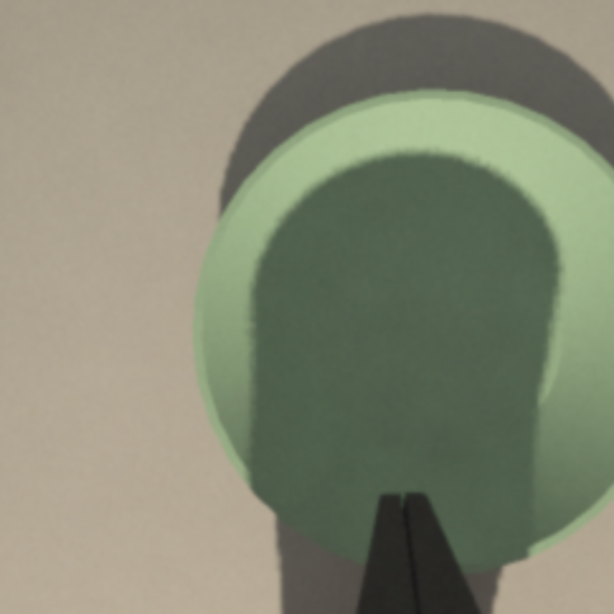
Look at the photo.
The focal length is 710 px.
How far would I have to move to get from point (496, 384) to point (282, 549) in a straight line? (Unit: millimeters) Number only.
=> 88
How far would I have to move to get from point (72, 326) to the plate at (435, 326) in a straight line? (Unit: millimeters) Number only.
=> 124
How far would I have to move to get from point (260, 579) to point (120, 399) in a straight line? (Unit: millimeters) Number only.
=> 77
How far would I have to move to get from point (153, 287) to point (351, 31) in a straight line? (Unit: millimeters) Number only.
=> 111
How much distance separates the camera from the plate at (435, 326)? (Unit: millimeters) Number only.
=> 217
